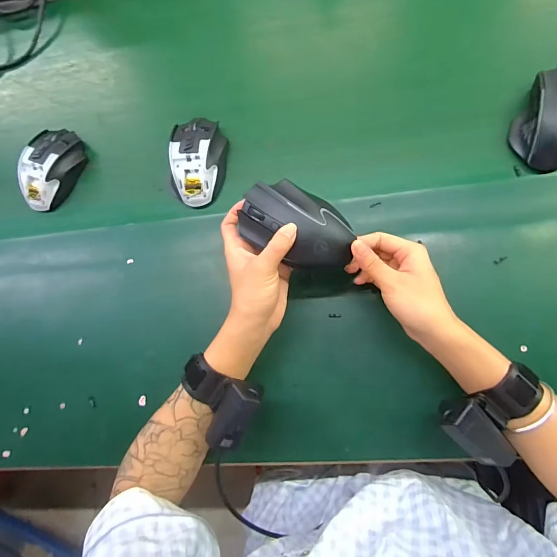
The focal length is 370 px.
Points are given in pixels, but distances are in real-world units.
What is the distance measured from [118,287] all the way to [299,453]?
0.994ft

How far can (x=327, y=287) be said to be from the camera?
0.425 metres

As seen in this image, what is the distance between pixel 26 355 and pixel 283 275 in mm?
362

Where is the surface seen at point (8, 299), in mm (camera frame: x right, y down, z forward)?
(-369, 28, 499)

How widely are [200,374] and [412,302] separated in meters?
0.211

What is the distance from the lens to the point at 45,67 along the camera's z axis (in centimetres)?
57.1

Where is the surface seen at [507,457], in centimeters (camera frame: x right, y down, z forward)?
(20.4, 15.9, 32.6)

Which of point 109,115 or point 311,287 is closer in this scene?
point 311,287

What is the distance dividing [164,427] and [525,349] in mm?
381

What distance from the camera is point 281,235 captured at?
0.333 m

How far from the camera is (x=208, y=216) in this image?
51.4cm

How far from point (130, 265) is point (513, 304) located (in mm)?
458

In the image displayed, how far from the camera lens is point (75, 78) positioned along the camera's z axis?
0.537 m

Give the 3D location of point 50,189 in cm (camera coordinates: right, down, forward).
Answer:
(-31.0, -12.1, 49.8)

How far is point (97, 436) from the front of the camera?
1.448 feet

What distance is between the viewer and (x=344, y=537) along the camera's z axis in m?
0.300

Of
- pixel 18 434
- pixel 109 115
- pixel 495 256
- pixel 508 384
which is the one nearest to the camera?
pixel 508 384

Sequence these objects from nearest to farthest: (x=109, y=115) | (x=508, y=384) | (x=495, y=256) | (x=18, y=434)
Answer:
(x=508, y=384) < (x=495, y=256) < (x=18, y=434) < (x=109, y=115)

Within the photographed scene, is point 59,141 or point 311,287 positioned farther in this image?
point 59,141

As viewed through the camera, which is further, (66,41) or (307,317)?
(66,41)

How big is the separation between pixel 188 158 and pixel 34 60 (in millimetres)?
355

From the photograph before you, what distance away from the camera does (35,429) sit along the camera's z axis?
46.3 cm

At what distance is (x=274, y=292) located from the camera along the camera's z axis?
13.56 inches
